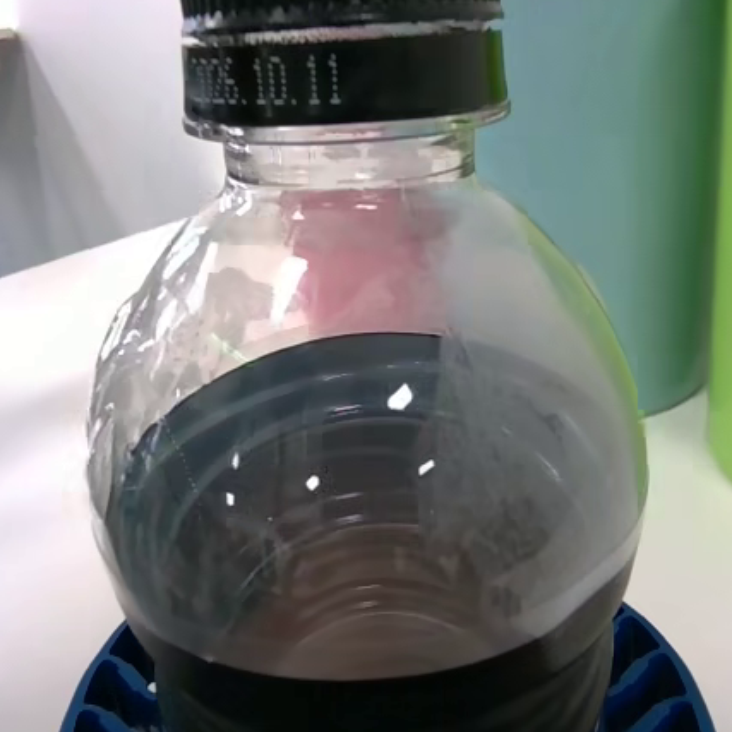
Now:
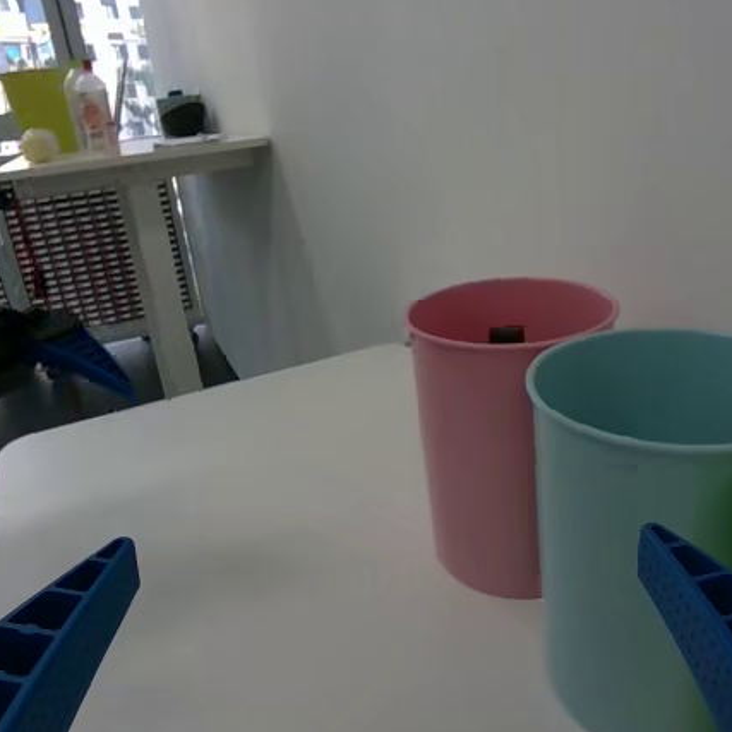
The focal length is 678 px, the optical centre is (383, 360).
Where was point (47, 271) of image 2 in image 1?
out of view
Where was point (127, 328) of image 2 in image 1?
out of view
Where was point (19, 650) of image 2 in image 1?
on the gripper
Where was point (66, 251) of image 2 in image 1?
out of view
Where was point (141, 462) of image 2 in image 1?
out of view
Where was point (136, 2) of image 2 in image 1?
out of view
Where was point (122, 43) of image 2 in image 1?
out of view
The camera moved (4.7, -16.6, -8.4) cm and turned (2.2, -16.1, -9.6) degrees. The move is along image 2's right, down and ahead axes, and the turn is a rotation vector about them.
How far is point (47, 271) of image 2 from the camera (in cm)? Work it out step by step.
In image 1: out of view, so can't triangulate
Depth ≈ 346.6 cm
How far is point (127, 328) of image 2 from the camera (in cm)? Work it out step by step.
In image 1: out of view, so can't triangulate
Depth ≈ 367.1 cm
